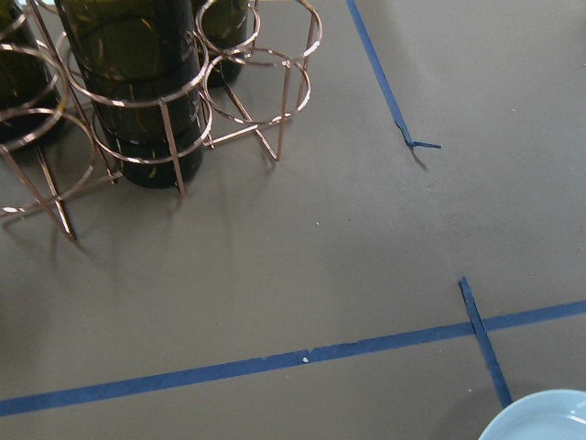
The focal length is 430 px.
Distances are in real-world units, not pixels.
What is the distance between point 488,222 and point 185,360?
277mm

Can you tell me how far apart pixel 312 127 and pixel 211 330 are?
20.9 cm

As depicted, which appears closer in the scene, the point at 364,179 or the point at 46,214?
the point at 46,214

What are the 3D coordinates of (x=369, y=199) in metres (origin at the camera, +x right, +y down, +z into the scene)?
(0.066, -0.020, 0.372)

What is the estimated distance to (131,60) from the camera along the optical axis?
245 millimetres

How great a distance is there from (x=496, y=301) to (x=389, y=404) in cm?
12.5

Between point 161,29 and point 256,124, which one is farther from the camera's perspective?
point 256,124

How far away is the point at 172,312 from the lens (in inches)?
11.97

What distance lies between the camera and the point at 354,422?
0.28 metres

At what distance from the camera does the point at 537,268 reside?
0.36m

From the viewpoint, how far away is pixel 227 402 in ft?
0.92

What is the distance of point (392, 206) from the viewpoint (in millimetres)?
371

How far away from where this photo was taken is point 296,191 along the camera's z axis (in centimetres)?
36.6

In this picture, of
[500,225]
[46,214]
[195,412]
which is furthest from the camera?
[500,225]

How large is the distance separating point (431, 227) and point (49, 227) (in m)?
0.31

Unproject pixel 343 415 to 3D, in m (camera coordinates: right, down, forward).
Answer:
(0.034, 0.129, 0.285)

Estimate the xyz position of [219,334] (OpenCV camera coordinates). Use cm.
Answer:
(-5.2, 7.9, 30.1)

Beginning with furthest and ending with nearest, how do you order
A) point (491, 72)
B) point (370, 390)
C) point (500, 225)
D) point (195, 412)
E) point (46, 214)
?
point (491, 72), point (500, 225), point (46, 214), point (370, 390), point (195, 412)

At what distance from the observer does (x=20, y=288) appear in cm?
29.9

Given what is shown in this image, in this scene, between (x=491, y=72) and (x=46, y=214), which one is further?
(x=491, y=72)

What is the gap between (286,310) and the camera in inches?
12.40

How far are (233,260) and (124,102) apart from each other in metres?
0.14

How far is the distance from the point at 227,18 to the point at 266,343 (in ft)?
0.88
